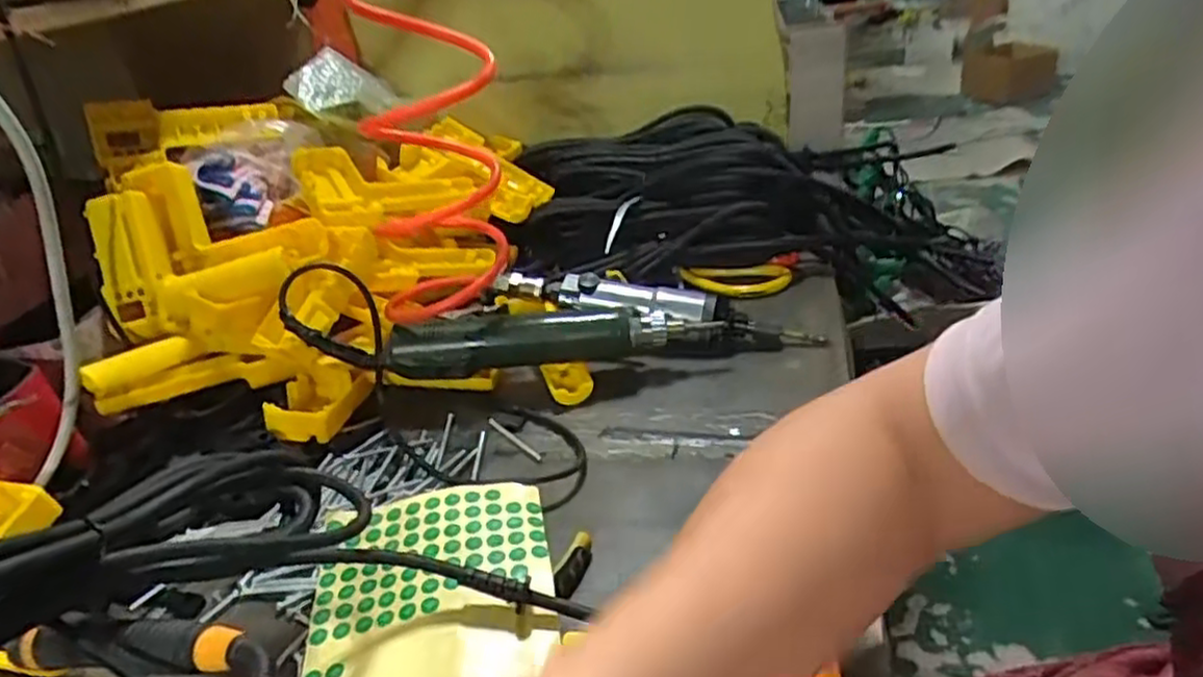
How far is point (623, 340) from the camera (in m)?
0.557
